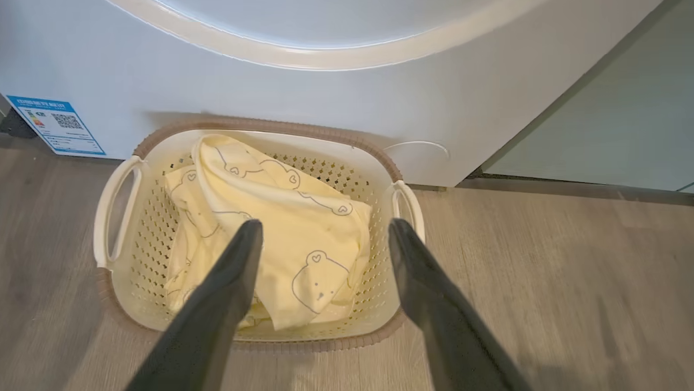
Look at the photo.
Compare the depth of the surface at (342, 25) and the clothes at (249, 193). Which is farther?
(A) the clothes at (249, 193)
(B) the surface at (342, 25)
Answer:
A
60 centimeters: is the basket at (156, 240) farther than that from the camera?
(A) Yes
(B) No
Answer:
B
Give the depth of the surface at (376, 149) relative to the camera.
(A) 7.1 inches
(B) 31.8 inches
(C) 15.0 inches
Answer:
C
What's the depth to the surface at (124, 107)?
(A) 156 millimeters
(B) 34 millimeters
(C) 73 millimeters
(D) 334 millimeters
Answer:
D
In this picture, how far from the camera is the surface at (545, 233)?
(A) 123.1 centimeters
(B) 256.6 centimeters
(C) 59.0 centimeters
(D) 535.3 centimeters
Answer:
C
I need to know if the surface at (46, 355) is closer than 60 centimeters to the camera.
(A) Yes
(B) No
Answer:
A
